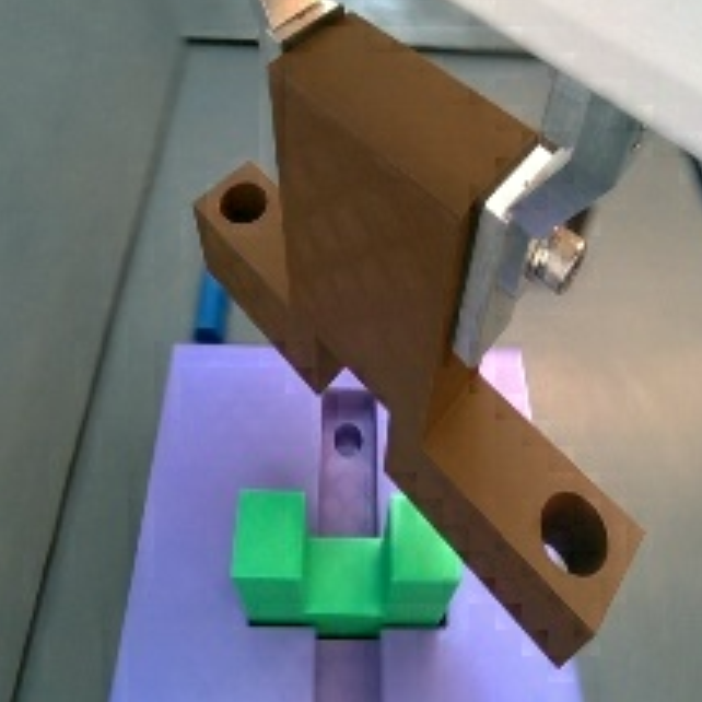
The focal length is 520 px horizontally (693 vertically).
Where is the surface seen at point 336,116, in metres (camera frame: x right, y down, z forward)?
(-0.004, -0.043, 0.124)

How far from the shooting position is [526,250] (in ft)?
0.352

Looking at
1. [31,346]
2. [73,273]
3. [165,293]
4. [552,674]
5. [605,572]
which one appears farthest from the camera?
[165,293]

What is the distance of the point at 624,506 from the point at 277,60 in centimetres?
33.0

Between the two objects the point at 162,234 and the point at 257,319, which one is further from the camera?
the point at 162,234

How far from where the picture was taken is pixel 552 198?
9.9 cm

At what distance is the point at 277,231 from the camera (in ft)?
0.696

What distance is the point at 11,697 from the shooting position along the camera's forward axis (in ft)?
0.940

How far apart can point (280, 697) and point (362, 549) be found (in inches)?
2.60

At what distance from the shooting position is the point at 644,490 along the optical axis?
0.356 metres

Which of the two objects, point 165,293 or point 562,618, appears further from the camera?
point 165,293

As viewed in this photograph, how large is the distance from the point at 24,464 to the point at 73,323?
0.088 meters

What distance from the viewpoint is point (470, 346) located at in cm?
13.3

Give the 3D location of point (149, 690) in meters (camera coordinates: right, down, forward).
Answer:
(-0.097, 0.123, 0.248)

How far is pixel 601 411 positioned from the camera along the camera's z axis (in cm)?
38.4

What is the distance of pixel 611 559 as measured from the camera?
14.9cm

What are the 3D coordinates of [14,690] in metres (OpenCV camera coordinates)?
(-0.190, 0.144, 0.290)

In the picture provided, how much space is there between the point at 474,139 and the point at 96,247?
0.374 metres

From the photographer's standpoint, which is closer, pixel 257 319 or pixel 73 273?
pixel 257 319

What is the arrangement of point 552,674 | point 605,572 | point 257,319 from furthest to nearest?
point 552,674 > point 257,319 > point 605,572

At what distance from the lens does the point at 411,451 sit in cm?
17.0

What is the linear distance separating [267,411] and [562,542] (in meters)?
0.188

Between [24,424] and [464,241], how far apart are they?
1.062 feet
